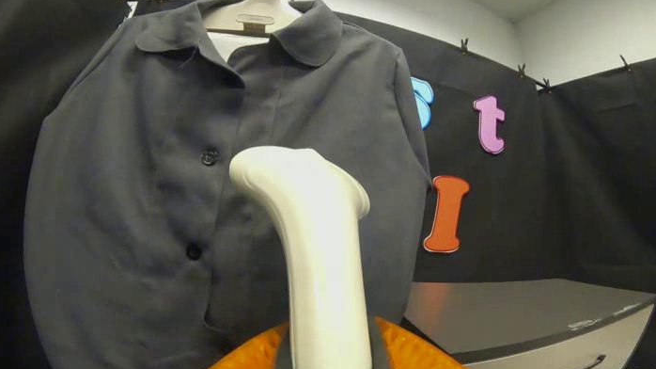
> For this image, determine the depth of the dark grey button-front shirt at pixel column 166, row 221. (in centimetres)
25.1
> What's the 3D distance the dark grey button-front shirt at pixel column 166, row 221 to the white garment steamer at pixel column 319, row 296, in centimetres?
19.7
> What's the z-distance of the white garment steamer at pixel column 319, row 296 from the camera, in centimetres?
11.6
> Please tell me whether the grey cabinet at pixel column 552, row 339 or pixel column 315, row 236 is farther from the camera.
grey cabinet at pixel column 552, row 339
